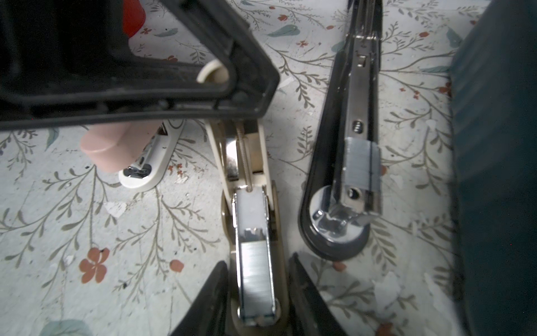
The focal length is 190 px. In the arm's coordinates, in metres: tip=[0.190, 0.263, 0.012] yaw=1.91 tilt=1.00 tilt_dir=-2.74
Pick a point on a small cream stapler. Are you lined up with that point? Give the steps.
Small cream stapler: at (249, 209)
Spot straight below the gripper: (256, 271)
Gap right in the picture ≈ -0.001 m
Gap up in the picture ≈ 0.024 m
Picture right, in the arm's axes = (cos(yaw), sin(yaw)) = (cos(1.91), sin(1.91)) = (-0.333, 0.943)
Picture up, in the arm's axes = (-sin(yaw), cos(yaw)) = (-0.943, -0.333)
Move = gap right × picture right + gap up × picture up = -0.001 × (-0.333, 0.943) + 0.024 × (-0.943, -0.333) = (-0.022, -0.009) m
Goal = tip + move = (0.190, 0.263) + (-0.022, -0.009) = (0.168, 0.254) m
Distance to move = √((-0.022)² + (-0.009)²) = 0.024 m
Lined up (within 0.02 m)? 0.024 ≥ 0.02, so no
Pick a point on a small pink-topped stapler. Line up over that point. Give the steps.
Small pink-topped stapler: at (107, 151)
Spot straight below the gripper: (256, 271)
Gap right in the picture ≈ -0.072 m
Gap up in the picture ≈ 0.049 m
Picture right, in the arm's axes = (cos(yaw), sin(yaw)) = (cos(1.91), sin(1.91)) = (-0.333, 0.943)
Picture up, in the arm's axes = (-sin(yaw), cos(yaw)) = (-0.943, -0.333)
Move = gap right × picture right + gap up × picture up = -0.072 × (-0.333, 0.943) + 0.049 × (-0.943, -0.333) = (-0.022, -0.084) m
Goal = tip + move = (0.190, 0.263) + (-0.022, -0.084) = (0.168, 0.179) m
Distance to move = √((-0.022)² + (-0.084)²) = 0.087 m
Lined up to begin with (within 0.02 m)? 0.087 ≥ 0.02, so no
